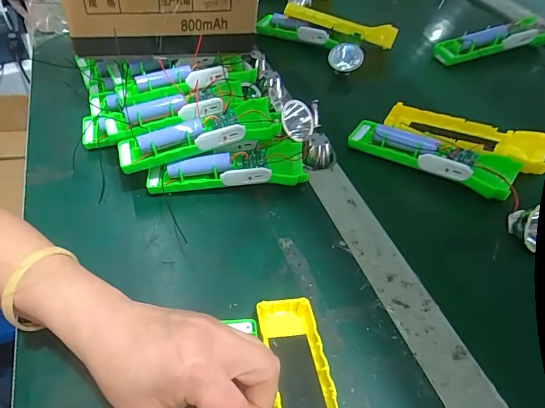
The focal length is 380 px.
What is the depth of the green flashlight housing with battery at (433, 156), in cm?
40.4
